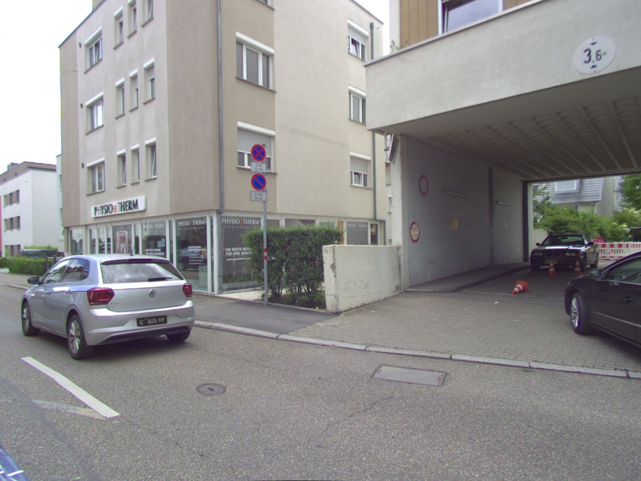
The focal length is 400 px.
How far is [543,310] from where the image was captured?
26.0ft

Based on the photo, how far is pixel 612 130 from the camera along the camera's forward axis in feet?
35.2

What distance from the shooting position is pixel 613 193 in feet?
140

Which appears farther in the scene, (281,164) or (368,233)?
(368,233)

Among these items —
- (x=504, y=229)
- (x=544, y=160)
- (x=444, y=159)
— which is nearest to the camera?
(x=444, y=159)

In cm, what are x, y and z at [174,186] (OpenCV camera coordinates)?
(-487, -173, 1305)

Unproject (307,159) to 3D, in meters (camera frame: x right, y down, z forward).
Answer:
(-0.51, -2.93, 14.90)

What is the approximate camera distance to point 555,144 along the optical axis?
40.5 feet

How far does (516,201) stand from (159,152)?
1529cm

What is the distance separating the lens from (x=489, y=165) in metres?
15.4

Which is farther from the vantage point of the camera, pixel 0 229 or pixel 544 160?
pixel 0 229

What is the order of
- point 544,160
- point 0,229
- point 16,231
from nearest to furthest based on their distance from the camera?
1. point 544,160
2. point 16,231
3. point 0,229

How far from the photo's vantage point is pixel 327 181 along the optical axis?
15866 mm

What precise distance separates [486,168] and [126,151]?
13932 mm

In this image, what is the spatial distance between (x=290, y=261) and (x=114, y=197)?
10778mm

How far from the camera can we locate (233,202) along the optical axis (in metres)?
12.2

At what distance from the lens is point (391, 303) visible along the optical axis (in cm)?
928

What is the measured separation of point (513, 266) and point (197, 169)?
39.9 feet

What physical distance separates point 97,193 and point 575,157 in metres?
18.9

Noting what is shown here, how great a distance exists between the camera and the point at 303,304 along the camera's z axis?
924 cm

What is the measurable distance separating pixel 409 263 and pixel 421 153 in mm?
3042

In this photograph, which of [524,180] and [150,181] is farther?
[524,180]

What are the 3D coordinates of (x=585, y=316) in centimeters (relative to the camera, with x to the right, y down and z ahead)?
(398, 112, 626)
